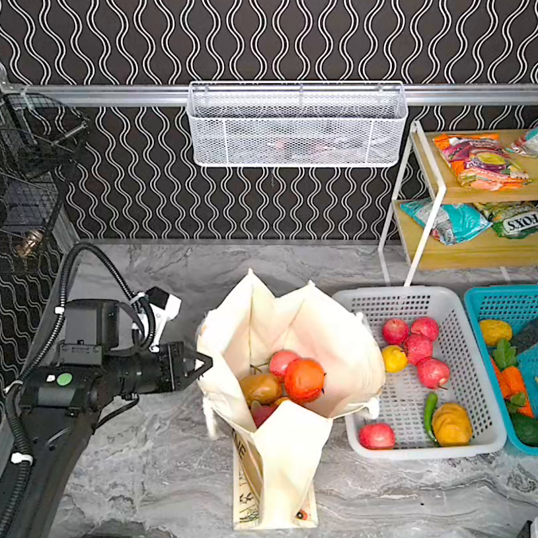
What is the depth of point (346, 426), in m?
0.821
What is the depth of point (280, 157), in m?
0.917
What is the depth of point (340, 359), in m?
0.840
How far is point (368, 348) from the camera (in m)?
0.779
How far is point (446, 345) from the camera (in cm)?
99.9
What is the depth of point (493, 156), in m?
0.848
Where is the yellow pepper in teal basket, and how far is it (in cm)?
(493, 331), 100.5 cm
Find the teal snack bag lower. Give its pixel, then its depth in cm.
(447, 224), 100.7 cm
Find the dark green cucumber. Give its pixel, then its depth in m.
(528, 334), 1.021 m
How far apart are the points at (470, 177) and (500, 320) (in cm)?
36.2
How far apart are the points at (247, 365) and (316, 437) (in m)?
0.357
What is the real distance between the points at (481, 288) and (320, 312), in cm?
41.1
